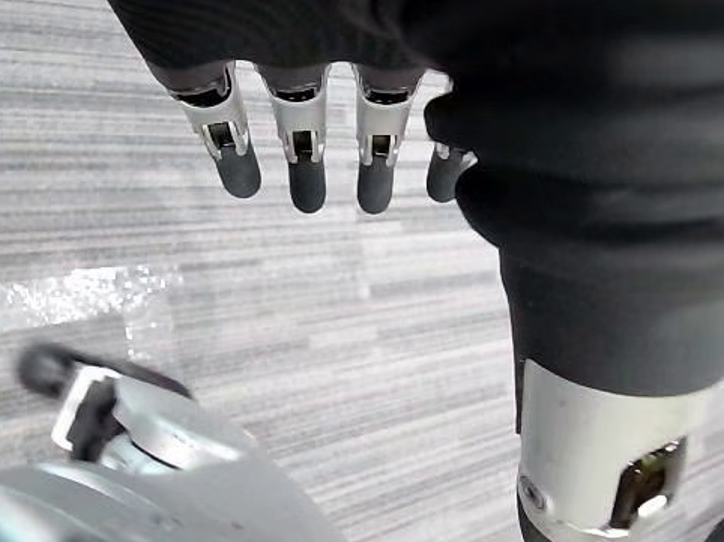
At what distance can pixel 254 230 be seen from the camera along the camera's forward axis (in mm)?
581

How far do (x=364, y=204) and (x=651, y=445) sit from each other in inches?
5.91

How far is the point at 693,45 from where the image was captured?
48 mm

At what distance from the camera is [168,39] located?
0.093m

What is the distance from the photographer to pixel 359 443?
600 mm

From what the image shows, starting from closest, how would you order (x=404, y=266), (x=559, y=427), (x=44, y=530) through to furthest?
1. (x=559, y=427)
2. (x=44, y=530)
3. (x=404, y=266)

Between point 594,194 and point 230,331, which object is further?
point 230,331

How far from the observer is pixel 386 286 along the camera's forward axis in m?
0.651

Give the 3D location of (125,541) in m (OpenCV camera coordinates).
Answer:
(-0.071, 0.081, 0.127)

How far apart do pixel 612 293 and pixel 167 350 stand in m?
0.530

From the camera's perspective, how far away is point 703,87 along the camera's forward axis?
0.160ft

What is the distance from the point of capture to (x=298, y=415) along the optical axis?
1.864 ft

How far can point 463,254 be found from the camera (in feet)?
2.353

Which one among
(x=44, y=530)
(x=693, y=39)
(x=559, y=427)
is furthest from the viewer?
(x=44, y=530)

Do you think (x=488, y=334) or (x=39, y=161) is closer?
(x=39, y=161)

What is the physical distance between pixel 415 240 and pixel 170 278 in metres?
0.345

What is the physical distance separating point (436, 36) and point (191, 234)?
0.535 m

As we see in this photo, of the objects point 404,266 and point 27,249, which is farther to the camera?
point 404,266

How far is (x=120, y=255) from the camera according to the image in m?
0.520

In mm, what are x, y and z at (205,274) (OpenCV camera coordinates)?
(-191, 4, 547)

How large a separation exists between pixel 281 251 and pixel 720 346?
554mm

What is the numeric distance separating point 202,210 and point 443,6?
54.7 centimetres

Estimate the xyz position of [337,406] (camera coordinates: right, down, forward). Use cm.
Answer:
(-3.3, 18.2, 59.3)
